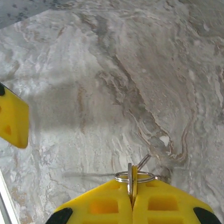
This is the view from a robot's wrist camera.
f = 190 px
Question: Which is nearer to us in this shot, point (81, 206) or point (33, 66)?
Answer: point (81, 206)

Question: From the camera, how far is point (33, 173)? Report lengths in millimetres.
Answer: about 373 mm

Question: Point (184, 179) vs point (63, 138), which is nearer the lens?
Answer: point (184, 179)

